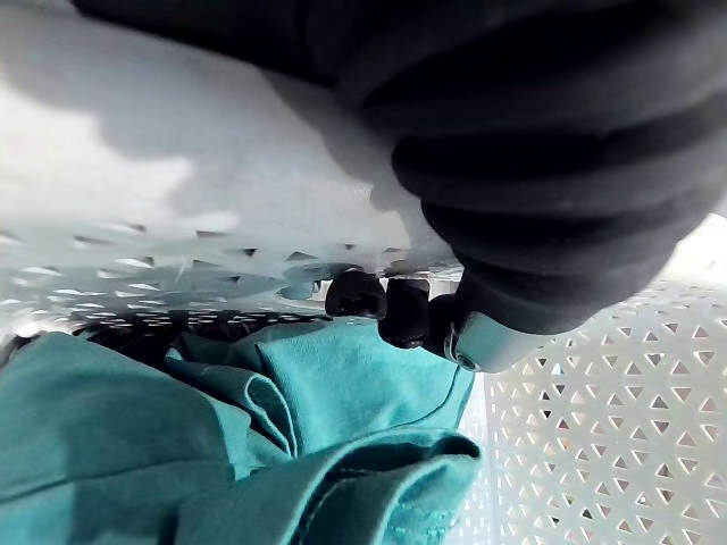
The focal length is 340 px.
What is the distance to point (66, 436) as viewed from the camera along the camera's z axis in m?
0.131

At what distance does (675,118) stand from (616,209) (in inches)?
0.52

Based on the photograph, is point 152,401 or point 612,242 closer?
point 612,242

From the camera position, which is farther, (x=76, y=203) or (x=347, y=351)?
(x=347, y=351)

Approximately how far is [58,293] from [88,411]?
5.2 centimetres

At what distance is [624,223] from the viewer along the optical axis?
5.4cm

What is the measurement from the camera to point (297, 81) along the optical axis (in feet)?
0.154

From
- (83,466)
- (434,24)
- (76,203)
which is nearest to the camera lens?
(434,24)

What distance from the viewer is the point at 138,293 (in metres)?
0.121

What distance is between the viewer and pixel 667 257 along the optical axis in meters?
0.066

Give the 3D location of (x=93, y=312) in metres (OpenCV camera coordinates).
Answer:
(-0.116, 0.012, 0.143)

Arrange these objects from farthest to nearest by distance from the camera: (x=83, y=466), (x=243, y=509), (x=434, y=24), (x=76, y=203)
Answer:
(x=83, y=466) > (x=243, y=509) > (x=76, y=203) > (x=434, y=24)

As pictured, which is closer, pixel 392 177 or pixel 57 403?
pixel 392 177

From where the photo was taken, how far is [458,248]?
0.245 feet

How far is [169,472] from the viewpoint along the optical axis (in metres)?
0.131

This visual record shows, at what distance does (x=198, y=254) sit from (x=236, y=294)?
0.034m

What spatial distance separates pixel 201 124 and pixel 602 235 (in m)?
0.065

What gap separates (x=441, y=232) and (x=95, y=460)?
0.156 meters

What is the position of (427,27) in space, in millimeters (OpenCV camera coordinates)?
(6, -29, 39)

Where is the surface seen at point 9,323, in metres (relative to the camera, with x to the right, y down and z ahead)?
(-0.143, 0.015, 0.133)

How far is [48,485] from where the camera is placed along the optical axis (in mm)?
125

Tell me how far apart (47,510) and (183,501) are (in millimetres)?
46

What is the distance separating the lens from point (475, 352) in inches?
4.46
